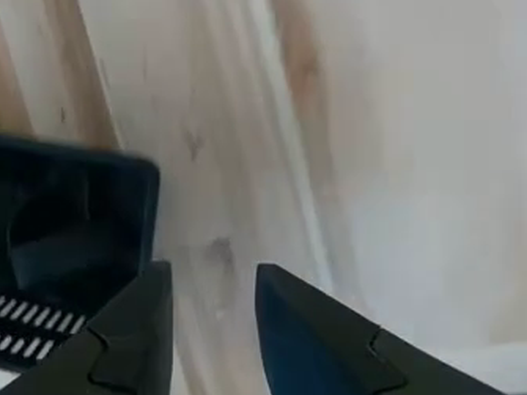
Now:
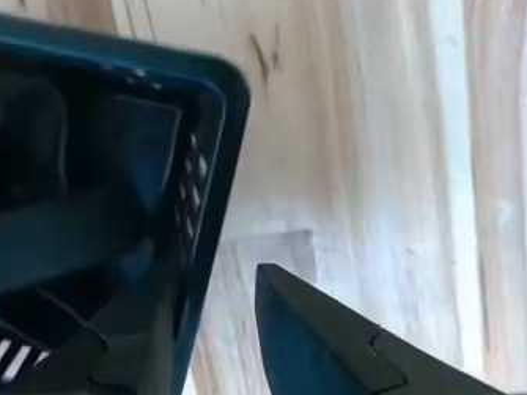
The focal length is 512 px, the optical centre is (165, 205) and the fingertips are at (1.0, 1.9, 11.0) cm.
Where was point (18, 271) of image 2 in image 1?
[65, 263]
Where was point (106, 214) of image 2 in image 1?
[111, 232]
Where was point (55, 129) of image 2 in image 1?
[82, 189]
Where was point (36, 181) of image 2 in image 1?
[73, 216]
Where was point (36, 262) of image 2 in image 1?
[75, 258]
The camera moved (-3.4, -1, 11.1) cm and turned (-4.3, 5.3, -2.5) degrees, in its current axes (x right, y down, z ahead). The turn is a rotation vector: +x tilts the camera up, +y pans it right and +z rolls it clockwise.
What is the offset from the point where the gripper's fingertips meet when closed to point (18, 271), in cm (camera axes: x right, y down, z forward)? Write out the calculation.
Match in image 1: (65, 263)
Lens distortion: small
With the camera's turn undone = (65, 263) rotated by (4.3, -5.3, 2.5) degrees = (14, 220)
Disparity in y = 220 - 271 = -51 px
Pixels from centre = 220 - 205 = 15 px
Depth = (focal length * move down - pixels from centre * move ahead) / disparity = (512 * (-1) - 15 * 11.1) / (-51) = (-512 - 166.5) / (-51) = -678.5 / (-51) = 13.3 cm
Right of the camera = (x - centre x) * depth / focal length = (18 - 165) * 13.3 / 512 = -3.8 cm
Down from the camera = (y - centre y) * depth / focal length = (271 - 205) * 13.3 / 512 = 1.7 cm
Offset = (right, down, depth) - fingertips = (-3.8, 1.7, 13.3) - (1.0, 1.9, 11.0) = (-4.8, -0.2, 2.3) cm
If I closed now, would that point be between the fingertips? no
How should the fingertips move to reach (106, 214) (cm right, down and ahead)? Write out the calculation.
Match in image 1: (111, 232)
Lens distortion: small
With the camera's turn undone = (111, 232) rotated by (4.3, -5.3, 2.5) degrees = (62, 190)
Disparity in x = 62 - 106 = -44 px
Pixels from centre = 62 - 165 = -103 px
Depth = (focal length * move right - pixels from centre * move ahead) / disparity = (512 * (-3.4) - (-103) * 11.1) / (-44) = (-1740.8 - (-1143.3)) / (-44) = -597.5 / (-44) = 13.6 cm
Right of the camera = (x - centre x) * depth / focal length = (106 - 165) * 13.6 / 512 = -1.6 cm
Down from the camera = (y - centre y) * depth / focal length = (214 - 205) * 13.6 / 512 = 0.2 cm
Offset = (right, down, depth) - fingertips = (-1.6, 0.2, 13.6) - (1.0, 1.9, 11.0) = (-2.6, -1.7, 2.6) cm
If I closed now, would that point be between the fingertips? no
